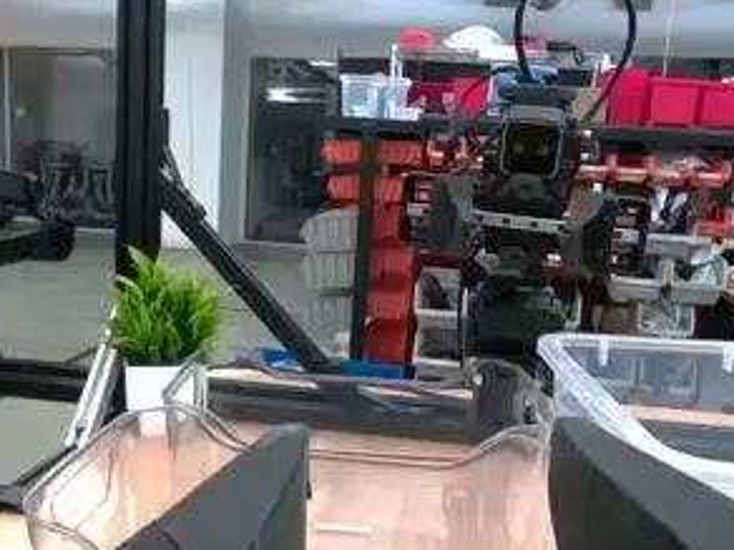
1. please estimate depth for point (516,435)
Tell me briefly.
Somewhere near 725 millimeters.
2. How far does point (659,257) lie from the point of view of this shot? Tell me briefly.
2170 millimeters.
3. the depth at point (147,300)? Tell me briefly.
Estimated at 696 millimeters.
